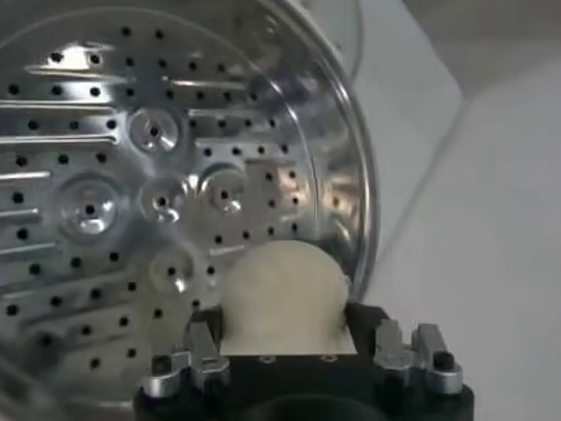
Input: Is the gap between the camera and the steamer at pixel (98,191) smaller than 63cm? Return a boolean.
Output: True
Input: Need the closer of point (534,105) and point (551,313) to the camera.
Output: point (551,313)
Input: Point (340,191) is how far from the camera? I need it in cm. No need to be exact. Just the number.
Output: 36
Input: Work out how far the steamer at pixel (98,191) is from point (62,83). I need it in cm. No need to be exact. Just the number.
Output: 8
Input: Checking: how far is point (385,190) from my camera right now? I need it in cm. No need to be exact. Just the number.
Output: 64
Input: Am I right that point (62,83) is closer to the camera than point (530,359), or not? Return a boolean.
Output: True
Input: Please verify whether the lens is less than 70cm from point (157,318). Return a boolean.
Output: True
